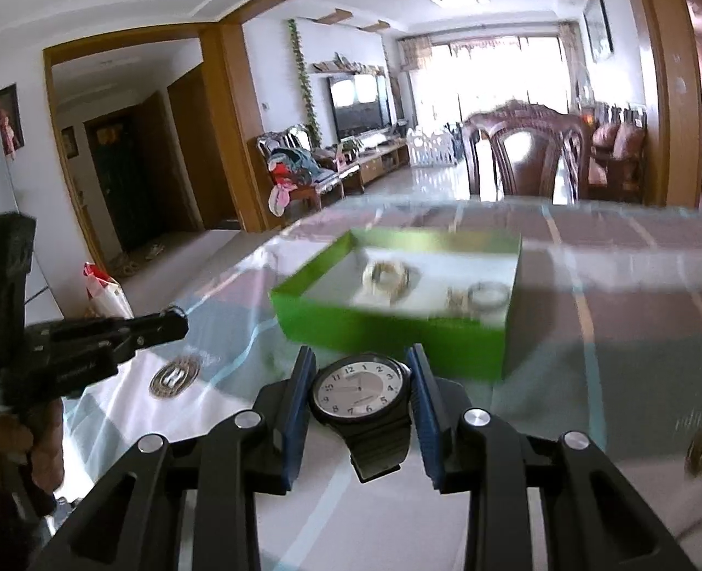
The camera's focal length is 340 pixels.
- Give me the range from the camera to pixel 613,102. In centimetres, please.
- The depth is 249.5 centimetres.
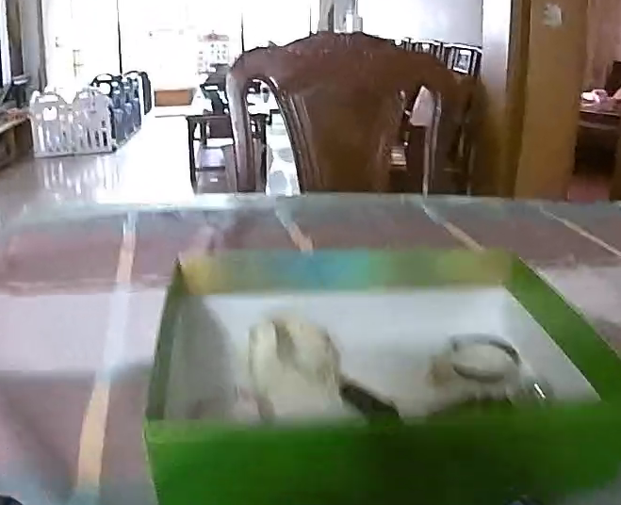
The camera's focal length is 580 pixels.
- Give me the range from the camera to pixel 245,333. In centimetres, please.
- The depth is 44.1 centimetres.
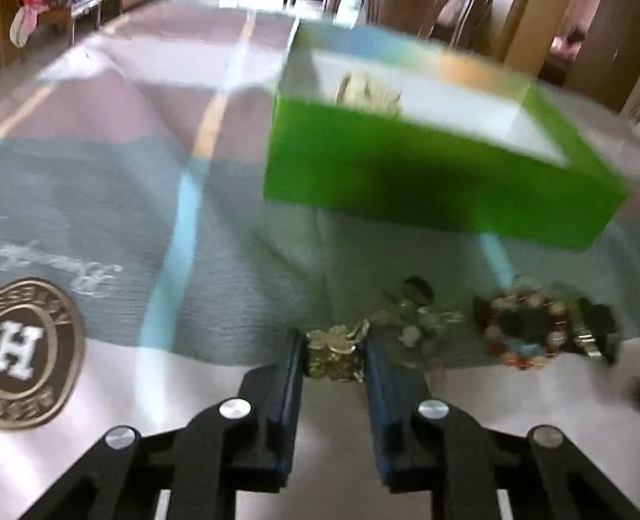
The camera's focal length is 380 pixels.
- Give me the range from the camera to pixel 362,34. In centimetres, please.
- The depth is 32.3 centimetres.
